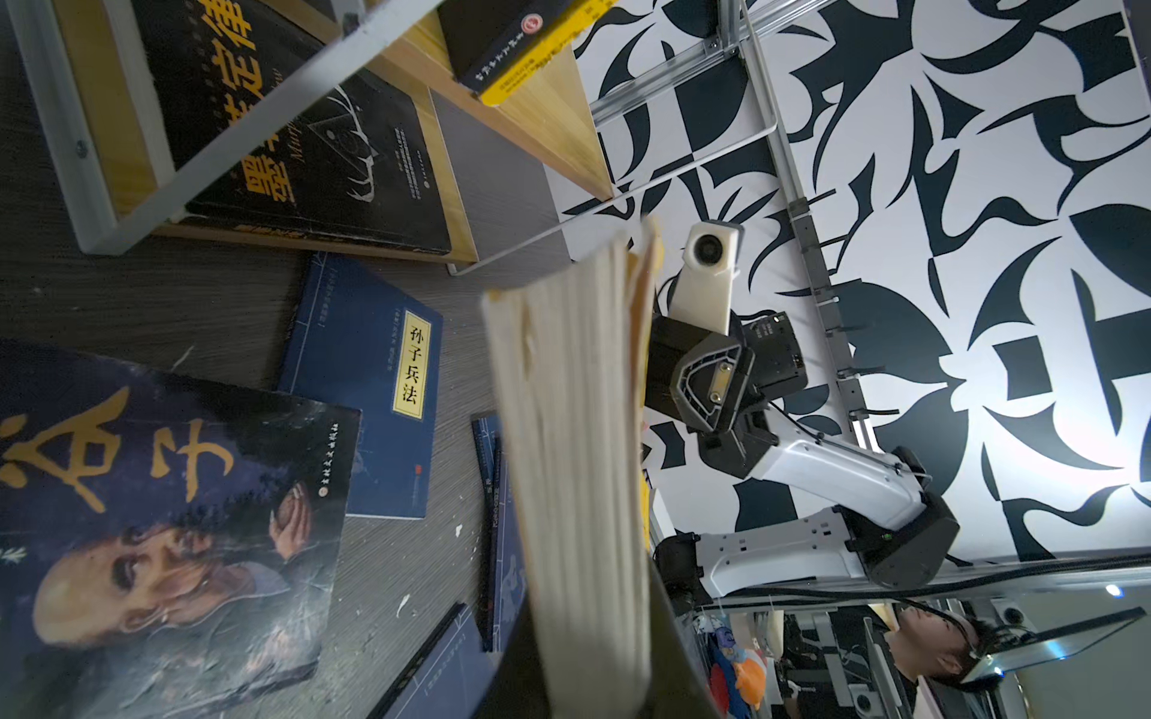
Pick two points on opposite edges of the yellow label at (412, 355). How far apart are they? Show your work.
Real size ≈ 9.0 cm
Edge pixels: (407, 415), (417, 316)
Size in the image = √((417 - 407)² + (415 - 316)²) = 100 px
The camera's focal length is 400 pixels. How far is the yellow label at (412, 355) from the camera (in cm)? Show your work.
Distance from the camera = focal length × real size / size in the image = 400 × 9.0 / 100 = 36.0 cm
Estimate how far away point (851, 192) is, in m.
0.73
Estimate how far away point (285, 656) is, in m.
0.22
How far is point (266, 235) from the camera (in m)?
0.25
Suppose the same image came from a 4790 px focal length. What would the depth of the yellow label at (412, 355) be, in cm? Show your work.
Distance from the camera = focal length × real size / size in the image = 4790 × 9.0 / 100 = 431.1 cm
